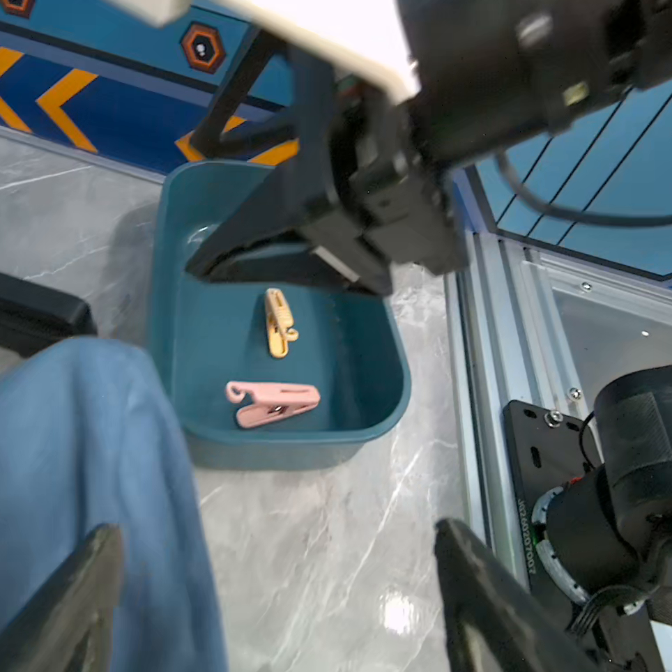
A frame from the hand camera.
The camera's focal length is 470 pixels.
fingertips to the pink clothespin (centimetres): 22
